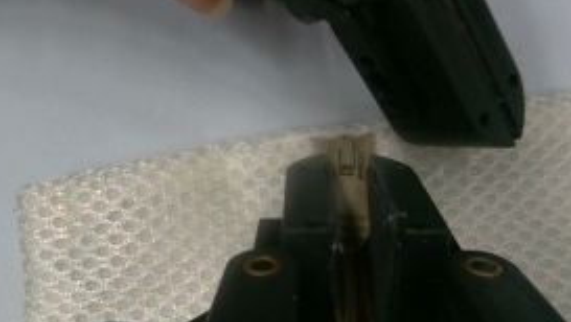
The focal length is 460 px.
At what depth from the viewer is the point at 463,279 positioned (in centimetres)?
6.4

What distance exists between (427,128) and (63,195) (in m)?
0.092

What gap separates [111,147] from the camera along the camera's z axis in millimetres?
129

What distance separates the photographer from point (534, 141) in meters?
0.117

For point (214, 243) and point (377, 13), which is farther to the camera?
point (214, 243)

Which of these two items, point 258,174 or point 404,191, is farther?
point 258,174

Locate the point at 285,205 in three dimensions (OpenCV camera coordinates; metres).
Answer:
(0.000, 0.008, 0.080)

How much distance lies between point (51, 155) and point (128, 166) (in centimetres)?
2.6

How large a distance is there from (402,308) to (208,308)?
0.179 ft

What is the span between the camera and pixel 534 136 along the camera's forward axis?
11.7cm

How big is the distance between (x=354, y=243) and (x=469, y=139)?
0.102ft

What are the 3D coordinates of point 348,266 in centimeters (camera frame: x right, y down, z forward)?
(1.3, 2.1, 9.0)

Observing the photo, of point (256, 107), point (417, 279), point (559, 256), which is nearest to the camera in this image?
point (417, 279)

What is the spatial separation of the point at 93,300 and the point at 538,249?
0.110 m

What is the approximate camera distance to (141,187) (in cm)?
11.8

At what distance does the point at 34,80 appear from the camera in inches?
5.43

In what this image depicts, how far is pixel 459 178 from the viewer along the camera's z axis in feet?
0.379

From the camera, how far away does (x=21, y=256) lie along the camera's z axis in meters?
0.121

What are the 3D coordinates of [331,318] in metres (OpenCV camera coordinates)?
(0.008, 0.026, 0.073)

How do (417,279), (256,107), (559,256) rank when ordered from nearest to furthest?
(417,279)
(559,256)
(256,107)

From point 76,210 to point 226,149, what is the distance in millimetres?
41

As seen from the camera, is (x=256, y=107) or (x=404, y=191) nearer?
(x=404, y=191)

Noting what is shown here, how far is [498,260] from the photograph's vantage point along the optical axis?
0.222 ft
